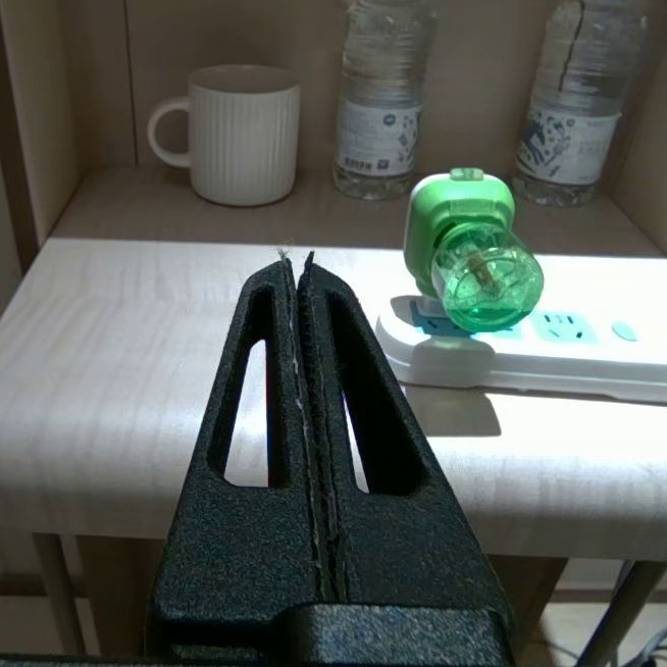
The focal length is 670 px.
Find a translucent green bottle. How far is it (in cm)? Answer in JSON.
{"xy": [468, 260], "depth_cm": 30.4}
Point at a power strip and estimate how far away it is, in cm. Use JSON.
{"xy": [573, 352], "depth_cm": 34.5}
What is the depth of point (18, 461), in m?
0.34
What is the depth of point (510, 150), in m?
0.59
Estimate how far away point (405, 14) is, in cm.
48.7
